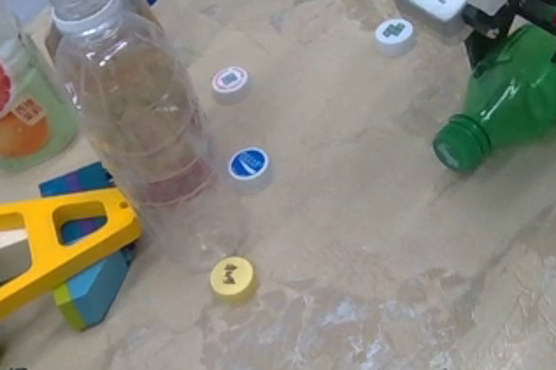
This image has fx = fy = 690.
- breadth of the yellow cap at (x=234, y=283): 30 millimeters
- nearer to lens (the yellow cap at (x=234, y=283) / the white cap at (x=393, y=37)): The yellow cap
